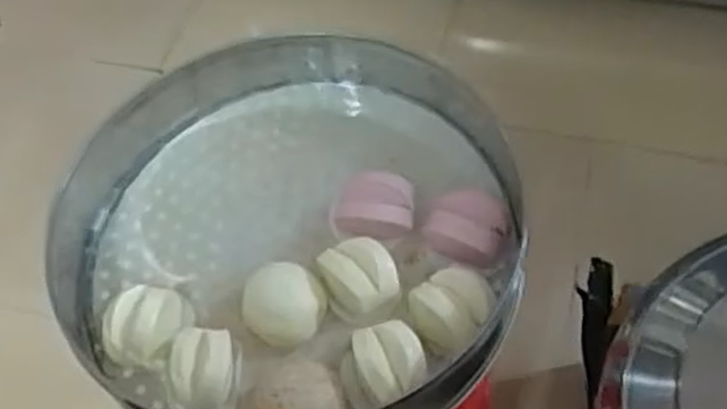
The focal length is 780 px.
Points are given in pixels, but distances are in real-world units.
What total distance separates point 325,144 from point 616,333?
1.464ft

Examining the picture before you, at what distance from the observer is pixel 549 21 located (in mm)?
1706

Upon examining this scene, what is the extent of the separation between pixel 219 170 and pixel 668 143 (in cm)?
99.9

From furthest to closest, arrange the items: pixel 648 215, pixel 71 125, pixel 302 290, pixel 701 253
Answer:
pixel 71 125 → pixel 648 215 → pixel 701 253 → pixel 302 290

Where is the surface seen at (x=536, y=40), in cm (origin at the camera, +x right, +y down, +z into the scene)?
(38.8, -36.8, 174.4)

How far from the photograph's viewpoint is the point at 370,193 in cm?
87.1

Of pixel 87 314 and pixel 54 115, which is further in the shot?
pixel 54 115

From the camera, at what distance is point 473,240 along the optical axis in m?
0.830

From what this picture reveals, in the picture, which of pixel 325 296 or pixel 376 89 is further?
pixel 376 89

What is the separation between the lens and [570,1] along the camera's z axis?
166.1 centimetres

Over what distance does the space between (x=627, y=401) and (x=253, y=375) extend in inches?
18.24

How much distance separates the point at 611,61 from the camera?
1.642 meters

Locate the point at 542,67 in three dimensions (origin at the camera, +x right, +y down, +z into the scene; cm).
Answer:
(40.4, -30.8, 175.3)

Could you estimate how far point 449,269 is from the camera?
2.676 ft

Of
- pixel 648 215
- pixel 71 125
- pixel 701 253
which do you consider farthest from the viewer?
pixel 71 125

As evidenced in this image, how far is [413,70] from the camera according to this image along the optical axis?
3.231 ft

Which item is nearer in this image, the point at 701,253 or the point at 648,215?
the point at 701,253

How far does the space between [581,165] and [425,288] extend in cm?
74.6

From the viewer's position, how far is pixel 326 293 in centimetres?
86.1

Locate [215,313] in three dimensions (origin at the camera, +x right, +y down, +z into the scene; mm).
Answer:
(-170, 125, 900)

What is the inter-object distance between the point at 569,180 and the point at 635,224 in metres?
0.145

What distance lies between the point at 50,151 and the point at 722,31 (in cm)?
147.6

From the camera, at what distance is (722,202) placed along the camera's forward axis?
1.337 meters
